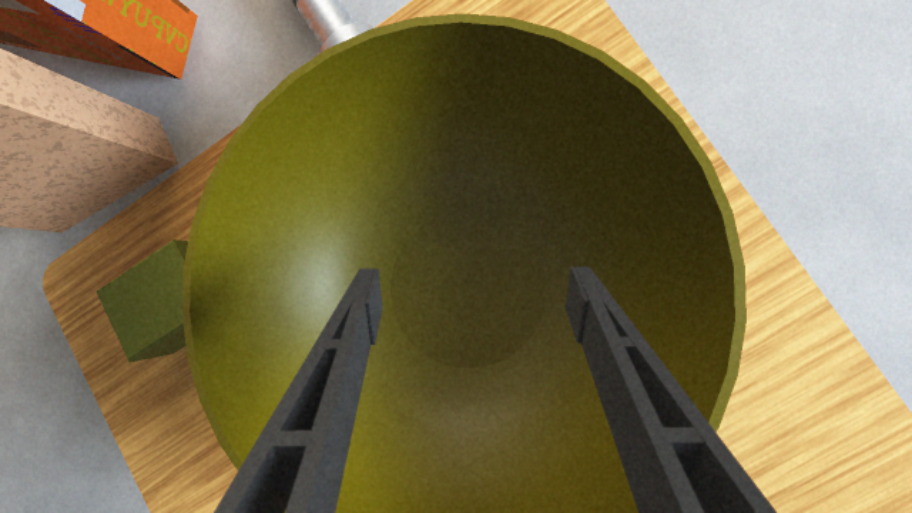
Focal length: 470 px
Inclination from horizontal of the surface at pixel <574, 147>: 56 degrees
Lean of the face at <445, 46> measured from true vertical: 8 degrees
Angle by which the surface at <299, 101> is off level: 84 degrees
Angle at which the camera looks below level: 80 degrees
